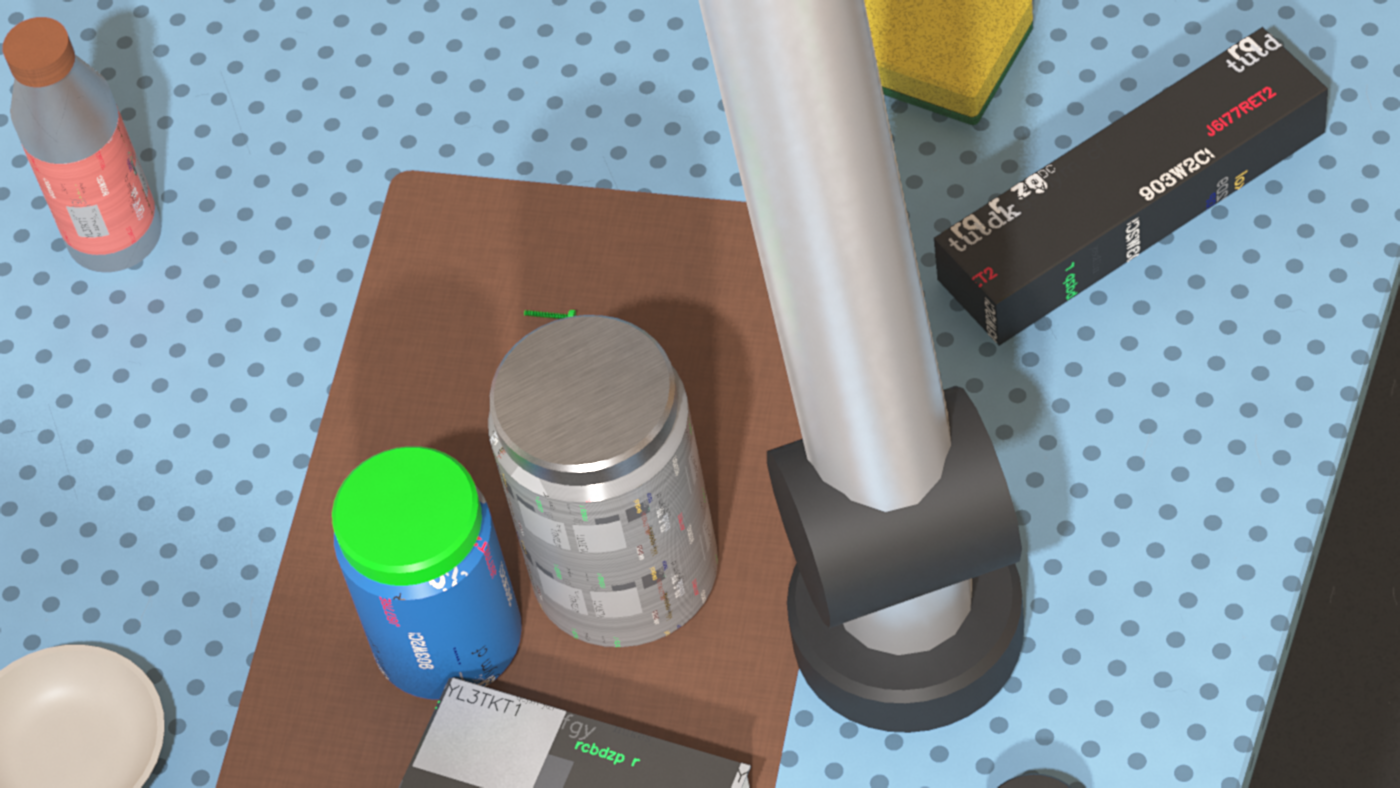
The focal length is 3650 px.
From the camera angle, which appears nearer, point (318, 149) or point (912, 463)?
point (912, 463)

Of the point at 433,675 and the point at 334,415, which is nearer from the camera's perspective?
the point at 433,675

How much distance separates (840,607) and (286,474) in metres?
0.32

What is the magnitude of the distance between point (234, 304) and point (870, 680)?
0.38 meters

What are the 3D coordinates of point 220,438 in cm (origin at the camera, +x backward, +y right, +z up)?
(-168.4, -22.1, -2.1)

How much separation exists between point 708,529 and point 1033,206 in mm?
223

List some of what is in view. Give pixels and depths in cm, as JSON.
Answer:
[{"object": "jar", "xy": [425, 571], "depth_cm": 150.5}]

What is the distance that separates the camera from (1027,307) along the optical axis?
5.433ft

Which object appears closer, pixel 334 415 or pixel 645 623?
pixel 645 623

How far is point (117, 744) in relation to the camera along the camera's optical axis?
159.7 cm

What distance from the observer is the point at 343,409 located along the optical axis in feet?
5.53

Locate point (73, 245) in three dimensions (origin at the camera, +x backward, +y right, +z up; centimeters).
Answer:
(-173.1, -29.7, 7.0)

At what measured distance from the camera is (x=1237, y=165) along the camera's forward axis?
1681mm

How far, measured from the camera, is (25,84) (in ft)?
5.37

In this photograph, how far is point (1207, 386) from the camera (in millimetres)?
1643

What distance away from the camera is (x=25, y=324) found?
1.73 meters

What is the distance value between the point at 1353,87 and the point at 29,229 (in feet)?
2.09

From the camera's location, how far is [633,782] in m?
1.53
